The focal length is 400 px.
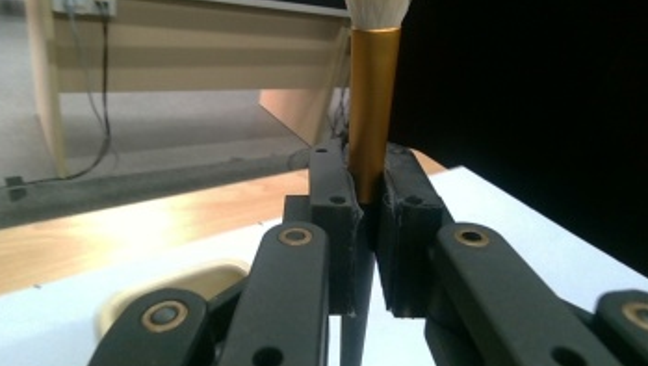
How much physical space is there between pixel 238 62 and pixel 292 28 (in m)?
0.27

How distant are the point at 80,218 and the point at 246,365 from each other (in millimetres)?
428

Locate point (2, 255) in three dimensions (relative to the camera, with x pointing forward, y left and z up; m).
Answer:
(0.345, 0.279, -0.063)

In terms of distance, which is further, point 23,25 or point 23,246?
point 23,25

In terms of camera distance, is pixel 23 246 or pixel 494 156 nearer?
pixel 23 246

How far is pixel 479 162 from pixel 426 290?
1294 millimetres

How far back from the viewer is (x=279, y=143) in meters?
2.13

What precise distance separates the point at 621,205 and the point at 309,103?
1.44 metres

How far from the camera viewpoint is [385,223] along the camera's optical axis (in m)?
0.09

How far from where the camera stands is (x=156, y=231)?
41.3 cm

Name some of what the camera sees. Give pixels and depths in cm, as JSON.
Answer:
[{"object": "makeup brush", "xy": [374, 88], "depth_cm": 8.4}, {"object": "wooden desk", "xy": [194, 32], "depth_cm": 147.2}]

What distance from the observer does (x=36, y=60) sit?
4.745ft

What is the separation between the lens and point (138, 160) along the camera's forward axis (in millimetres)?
1719

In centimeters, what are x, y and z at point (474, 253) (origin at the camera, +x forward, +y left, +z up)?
(6.9, -2.5, -1.2)

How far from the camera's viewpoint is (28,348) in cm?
26.6

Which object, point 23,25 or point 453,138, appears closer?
point 453,138

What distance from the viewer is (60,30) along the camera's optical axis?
1235 millimetres

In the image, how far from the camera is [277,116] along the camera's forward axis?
239.0 centimetres
